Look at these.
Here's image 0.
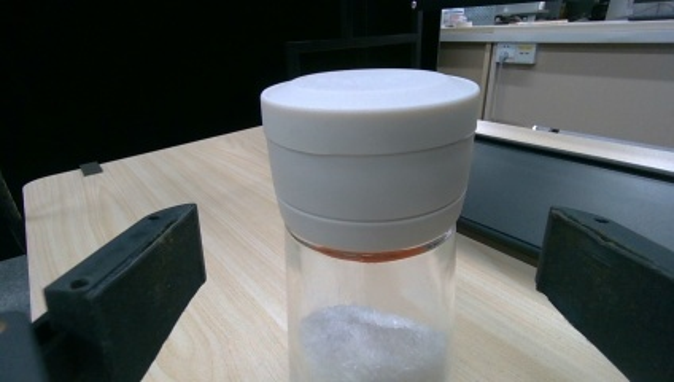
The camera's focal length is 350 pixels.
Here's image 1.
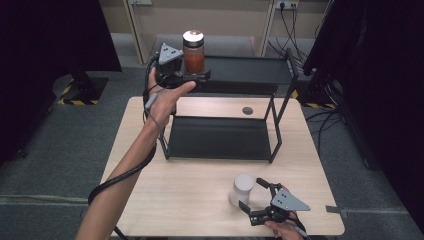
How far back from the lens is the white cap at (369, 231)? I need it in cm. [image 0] 7.8
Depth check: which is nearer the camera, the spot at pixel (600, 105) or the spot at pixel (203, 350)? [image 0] spot at pixel (203, 350)
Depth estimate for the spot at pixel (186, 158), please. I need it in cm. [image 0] 47.3
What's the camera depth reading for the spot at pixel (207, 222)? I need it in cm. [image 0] 31.7
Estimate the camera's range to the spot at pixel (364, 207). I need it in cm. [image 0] 7.6
